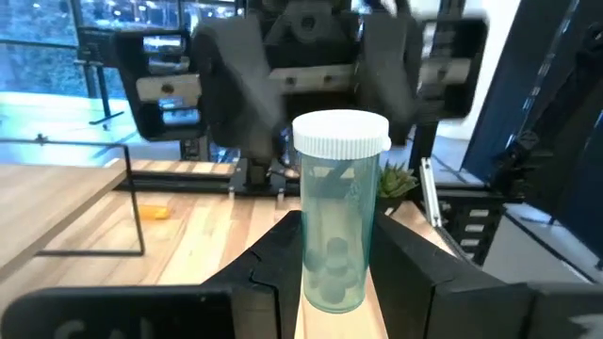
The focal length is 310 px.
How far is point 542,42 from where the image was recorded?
2.450m

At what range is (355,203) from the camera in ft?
0.296

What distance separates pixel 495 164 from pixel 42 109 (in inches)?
182.83

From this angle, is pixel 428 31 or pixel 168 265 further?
pixel 168 265

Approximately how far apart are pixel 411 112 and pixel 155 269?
1.520 ft

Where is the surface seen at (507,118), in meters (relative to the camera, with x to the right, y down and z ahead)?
(1.859, -0.498, 2.773)

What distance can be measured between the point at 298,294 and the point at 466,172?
3.633 meters

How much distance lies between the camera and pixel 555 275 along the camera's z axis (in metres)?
1.857

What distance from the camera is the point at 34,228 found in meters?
0.283

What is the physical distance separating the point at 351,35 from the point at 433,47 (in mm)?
44

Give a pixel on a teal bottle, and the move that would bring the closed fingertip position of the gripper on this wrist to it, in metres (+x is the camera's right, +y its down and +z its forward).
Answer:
[338, 212], offset (0.000, -0.007, -0.019)

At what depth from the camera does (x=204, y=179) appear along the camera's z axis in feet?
2.373

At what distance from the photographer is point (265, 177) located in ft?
2.296

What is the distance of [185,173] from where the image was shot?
0.742 meters

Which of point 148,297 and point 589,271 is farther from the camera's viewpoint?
point 589,271

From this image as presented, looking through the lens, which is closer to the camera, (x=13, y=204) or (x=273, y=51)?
(x=273, y=51)

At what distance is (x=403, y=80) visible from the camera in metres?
0.120

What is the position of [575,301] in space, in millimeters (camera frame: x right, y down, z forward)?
(31, 15, 35)
